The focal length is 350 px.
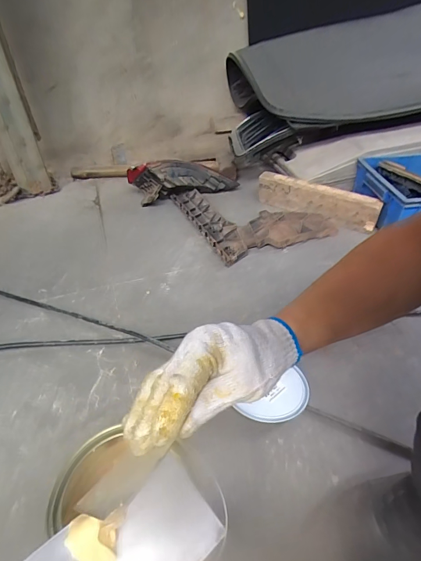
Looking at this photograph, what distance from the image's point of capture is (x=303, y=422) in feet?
1.941

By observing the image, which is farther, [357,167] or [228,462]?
[357,167]

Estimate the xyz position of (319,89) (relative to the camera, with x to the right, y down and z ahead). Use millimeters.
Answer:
(351, -617, 1136)

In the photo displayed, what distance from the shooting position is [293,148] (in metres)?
1.187

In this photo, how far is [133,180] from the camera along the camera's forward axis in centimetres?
118.2

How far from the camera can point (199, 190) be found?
46.63 inches

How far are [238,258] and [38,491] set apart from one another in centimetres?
63.5

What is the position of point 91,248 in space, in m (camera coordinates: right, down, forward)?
(-0.323, -0.086, 0.953)

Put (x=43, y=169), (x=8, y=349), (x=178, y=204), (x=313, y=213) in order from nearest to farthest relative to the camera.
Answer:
(x=8, y=349) → (x=313, y=213) → (x=178, y=204) → (x=43, y=169)

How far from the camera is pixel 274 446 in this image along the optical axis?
568 millimetres

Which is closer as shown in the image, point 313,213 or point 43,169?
point 313,213

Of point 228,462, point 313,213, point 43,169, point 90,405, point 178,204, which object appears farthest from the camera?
point 43,169

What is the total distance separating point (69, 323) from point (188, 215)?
1.635 ft

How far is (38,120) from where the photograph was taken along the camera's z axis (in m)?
1.328

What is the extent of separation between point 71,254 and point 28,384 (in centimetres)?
37.0

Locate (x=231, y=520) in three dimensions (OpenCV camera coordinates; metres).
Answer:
(0.029, 0.329, 0.482)

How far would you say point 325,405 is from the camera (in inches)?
24.03

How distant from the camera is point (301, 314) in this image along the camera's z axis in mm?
350

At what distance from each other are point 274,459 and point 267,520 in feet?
0.284

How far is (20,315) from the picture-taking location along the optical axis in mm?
798

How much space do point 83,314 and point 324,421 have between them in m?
0.534

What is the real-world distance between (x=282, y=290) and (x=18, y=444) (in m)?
0.600
